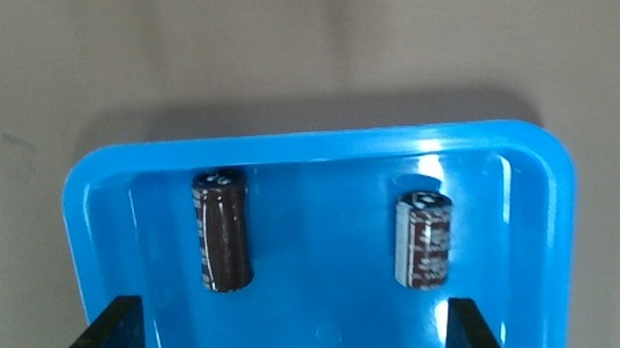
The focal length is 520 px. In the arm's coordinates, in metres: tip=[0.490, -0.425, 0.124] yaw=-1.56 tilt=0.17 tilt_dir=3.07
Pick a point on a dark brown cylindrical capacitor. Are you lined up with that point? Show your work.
Dark brown cylindrical capacitor: at (219, 191)
Where the gripper would land: (312, 183)
Offset right in the image ≈ -0.045 m
Offset up in the image ≈ 0.007 m
Image right, in the arm's axes = (cos(yaw), sin(yaw)) = (cos(-1.56), sin(-1.56)) = (0.011, -1.000)
Image up, in the arm's axes = (-sin(yaw), cos(yaw)) = (1.000, 0.011)
Move = offset right × image right + offset up × image up = -0.045 × (0.011, -1.000) + 0.007 × (1.000, 0.011) = (0.007, 0.045) m
Target = tip + move = (0.490, -0.425) + (0.007, 0.045) = (0.497, -0.380) m
Length of the move = √(0.007² + 0.045²) = 0.046 m
Lined up (within 0.02 m)? 0.046 ≥ 0.02, so no
